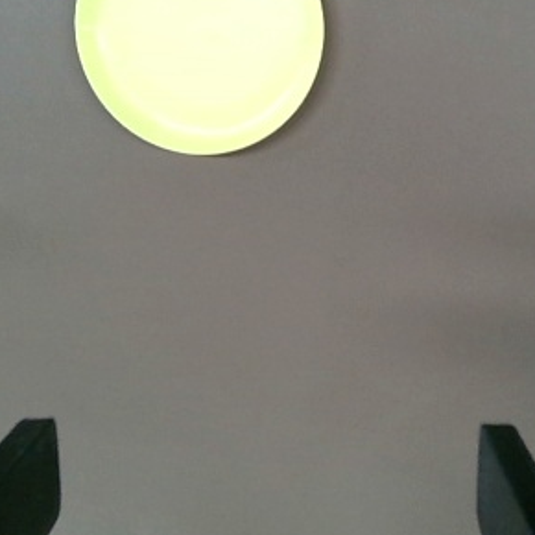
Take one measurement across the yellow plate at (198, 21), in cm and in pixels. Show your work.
Physical span ≈ 18.0 cm
Edge pixels: (76, 26), (321, 26)
Apparent span = 321 - 76 = 245 px
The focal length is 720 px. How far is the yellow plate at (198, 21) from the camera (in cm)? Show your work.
Distance = focal length · physical span / apparent span = 720 · 18.0 / 245 = 52.9 cm
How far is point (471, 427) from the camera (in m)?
0.581
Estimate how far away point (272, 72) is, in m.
0.529
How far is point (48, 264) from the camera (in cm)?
57.6
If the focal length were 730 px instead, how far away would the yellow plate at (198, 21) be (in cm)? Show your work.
Distance = focal length · physical span / apparent span = 730 · 18.0 / 245 = 53.6 cm
